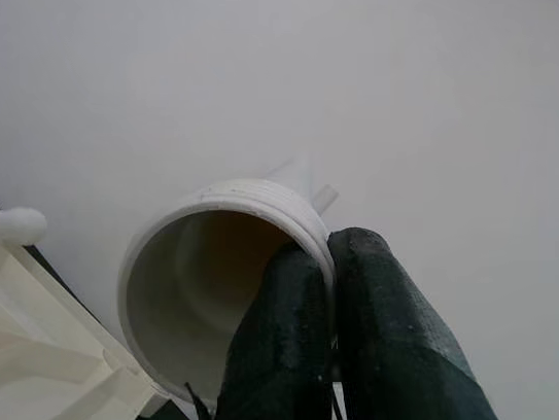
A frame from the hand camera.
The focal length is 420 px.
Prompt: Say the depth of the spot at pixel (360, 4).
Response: 67.0 cm from the camera.

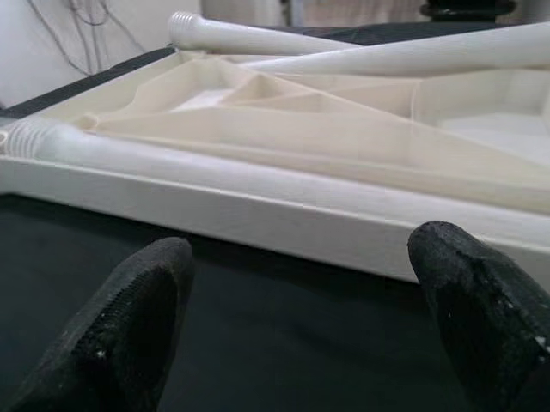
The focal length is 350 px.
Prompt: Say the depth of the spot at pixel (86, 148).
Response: 25.0 cm from the camera.

